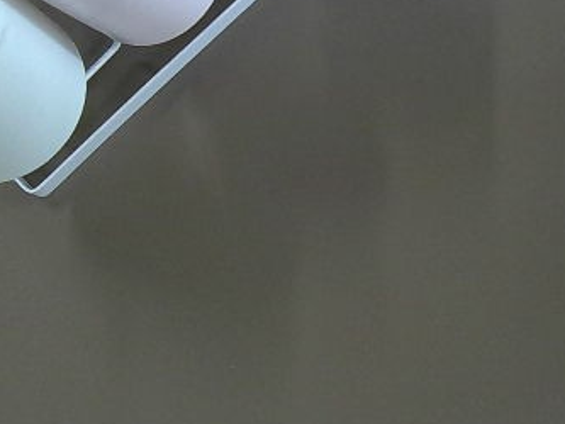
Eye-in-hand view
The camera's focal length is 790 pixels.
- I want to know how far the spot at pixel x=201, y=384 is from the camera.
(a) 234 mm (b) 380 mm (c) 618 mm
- (b) 380 mm
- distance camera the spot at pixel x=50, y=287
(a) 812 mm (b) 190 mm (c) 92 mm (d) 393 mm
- (d) 393 mm
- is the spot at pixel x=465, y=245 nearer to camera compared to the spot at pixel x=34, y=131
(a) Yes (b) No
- (b) No
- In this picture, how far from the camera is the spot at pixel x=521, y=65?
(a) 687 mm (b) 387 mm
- (b) 387 mm
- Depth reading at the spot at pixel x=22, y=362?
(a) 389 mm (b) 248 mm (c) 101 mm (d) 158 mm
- (a) 389 mm
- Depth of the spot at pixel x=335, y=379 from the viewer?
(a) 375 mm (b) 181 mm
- (a) 375 mm
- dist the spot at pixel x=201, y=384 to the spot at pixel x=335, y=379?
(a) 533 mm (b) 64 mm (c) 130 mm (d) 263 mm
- (b) 64 mm
